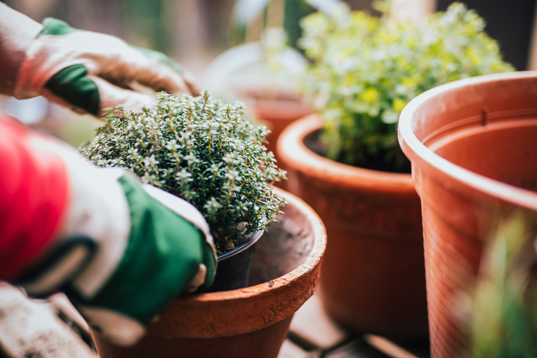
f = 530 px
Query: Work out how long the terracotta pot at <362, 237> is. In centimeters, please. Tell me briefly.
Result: Probably 29.7 centimetres.
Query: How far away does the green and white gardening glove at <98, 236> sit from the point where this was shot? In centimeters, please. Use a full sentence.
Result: The camera is 36.0 centimetres from the green and white gardening glove at <98, 236>.
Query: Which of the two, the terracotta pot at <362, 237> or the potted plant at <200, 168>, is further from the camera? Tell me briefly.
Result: The more distant is the terracotta pot.
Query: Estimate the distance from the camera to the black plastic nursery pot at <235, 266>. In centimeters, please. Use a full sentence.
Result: The camera is 47.4 centimetres from the black plastic nursery pot at <235, 266>.
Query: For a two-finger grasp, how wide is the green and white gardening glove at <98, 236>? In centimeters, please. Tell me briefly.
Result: I'd put it at 10.2 centimetres.
